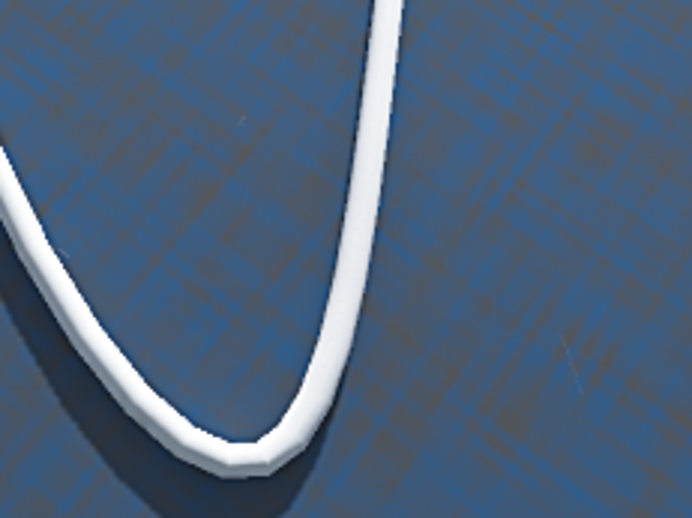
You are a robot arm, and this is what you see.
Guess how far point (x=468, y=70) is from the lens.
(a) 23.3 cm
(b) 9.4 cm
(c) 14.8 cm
a
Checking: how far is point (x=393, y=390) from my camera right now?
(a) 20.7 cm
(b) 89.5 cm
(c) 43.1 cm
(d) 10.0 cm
a
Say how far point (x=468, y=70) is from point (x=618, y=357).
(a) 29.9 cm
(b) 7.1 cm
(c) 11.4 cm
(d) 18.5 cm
b
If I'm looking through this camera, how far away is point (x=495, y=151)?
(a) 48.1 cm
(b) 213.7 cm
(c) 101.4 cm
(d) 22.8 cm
d
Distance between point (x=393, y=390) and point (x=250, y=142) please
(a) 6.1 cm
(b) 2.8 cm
a
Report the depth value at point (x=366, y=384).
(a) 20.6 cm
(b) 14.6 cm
a
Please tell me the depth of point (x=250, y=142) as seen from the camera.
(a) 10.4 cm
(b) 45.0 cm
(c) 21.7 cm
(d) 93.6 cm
c
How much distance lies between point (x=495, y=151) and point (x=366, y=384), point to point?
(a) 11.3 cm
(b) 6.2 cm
b
